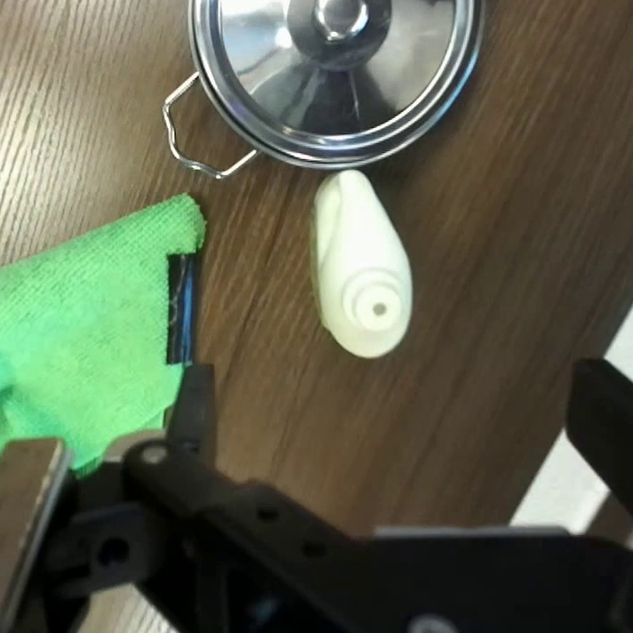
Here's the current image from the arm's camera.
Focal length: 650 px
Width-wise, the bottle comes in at 3 cm.
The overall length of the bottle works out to 7 cm.
